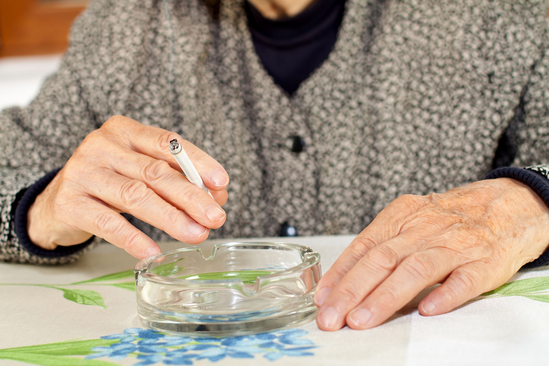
(1) Depth check: which is nearer the camera, the surface at (140,241) or the glass ashtray? Answer in a sentence.
Solution: Checking the surface at (140,241) against the glass ashtray, the one with less depth is the glass ashtray.
(2) Depth check: which is nearer the camera, the surface at (302,301) or the surface at (149,142)? Answer in a sentence.
Solution: Checking the surface at (302,301) against the surface at (149,142), the one with less depth is the surface at (302,301).
(3) More than 30 centimeters between the camera and the surface at (275,314)? Reply YES or NO.
Solution: YES.
(4) How far do you reckon the surface at (149,142) is from the glass ashtray at (229,288)? Answer in a sentence.
Solution: From the surface at (149,142) to the glass ashtray at (229,288) it is 15.9 centimeters.
